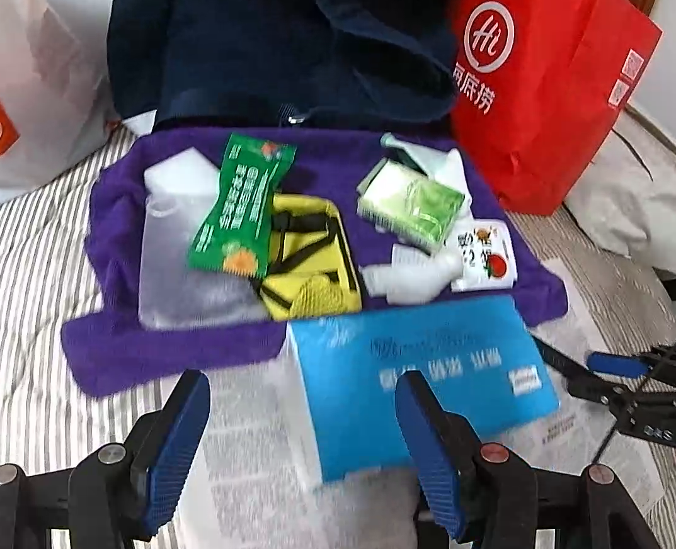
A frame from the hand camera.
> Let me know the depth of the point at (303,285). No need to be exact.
246 millimeters
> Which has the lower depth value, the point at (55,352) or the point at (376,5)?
The point at (55,352)
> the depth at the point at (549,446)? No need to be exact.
242 millimeters
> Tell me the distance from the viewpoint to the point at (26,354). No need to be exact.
204 millimeters
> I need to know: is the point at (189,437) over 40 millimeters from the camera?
Yes
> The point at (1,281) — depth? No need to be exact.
229 millimeters
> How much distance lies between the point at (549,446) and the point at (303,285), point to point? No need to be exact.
222 millimeters
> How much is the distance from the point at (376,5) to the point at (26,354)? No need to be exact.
442 millimeters
